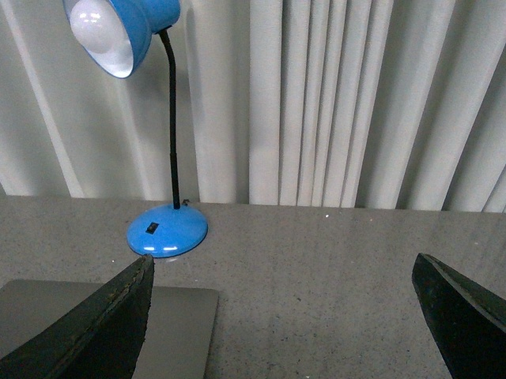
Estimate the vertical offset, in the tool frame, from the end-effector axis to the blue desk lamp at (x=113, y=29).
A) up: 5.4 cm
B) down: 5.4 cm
A

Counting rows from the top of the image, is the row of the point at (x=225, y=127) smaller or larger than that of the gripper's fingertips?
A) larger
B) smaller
B

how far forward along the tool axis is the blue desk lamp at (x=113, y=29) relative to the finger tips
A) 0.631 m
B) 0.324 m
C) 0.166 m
B

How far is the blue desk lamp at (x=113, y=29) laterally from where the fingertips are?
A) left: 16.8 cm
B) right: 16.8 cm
A

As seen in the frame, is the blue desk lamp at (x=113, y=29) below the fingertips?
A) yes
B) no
B

